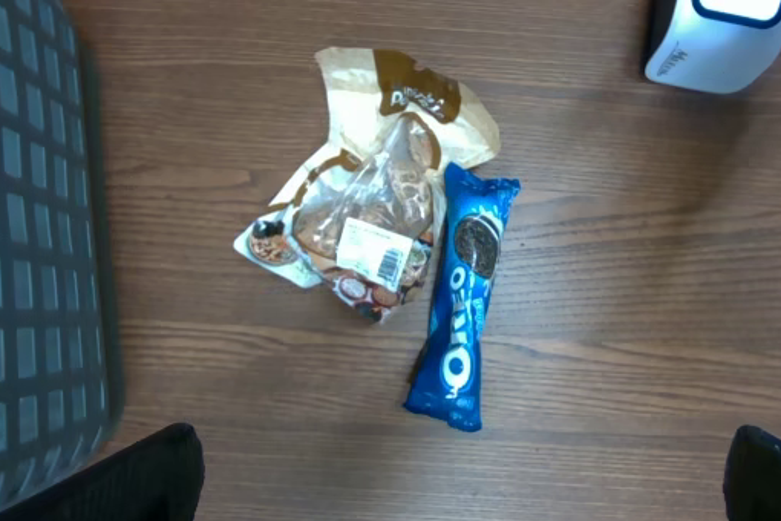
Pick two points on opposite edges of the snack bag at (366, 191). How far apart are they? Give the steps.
Real size ≈ 17.1 cm
Edges: (325, 284), (422, 68)
Size in the image = √((422 − 325)² + (284 − 68)²) = 237 px
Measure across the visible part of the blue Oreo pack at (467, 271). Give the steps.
Real size ≈ 18.0 cm
Edges: (442, 419), (484, 180)
Size in the image = √((484 − 442)² + (419 − 180)²) = 243 px
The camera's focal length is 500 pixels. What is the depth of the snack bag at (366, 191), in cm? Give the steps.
Distance from the camera = focal length × real size ÷ size in the image = 500 × 17.1 ÷ 237 = 36.1 cm
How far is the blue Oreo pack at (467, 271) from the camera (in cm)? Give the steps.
Distance from the camera = focal length × real size ÷ size in the image = 500 × 18.0 ÷ 243 = 37.0 cm
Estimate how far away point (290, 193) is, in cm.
37.6
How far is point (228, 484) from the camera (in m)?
0.381
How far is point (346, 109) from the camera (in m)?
0.397
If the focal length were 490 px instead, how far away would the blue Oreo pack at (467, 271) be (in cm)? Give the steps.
Distance from the camera = focal length × real size ÷ size in the image = 490 × 18.0 ÷ 243 = 36.3 cm
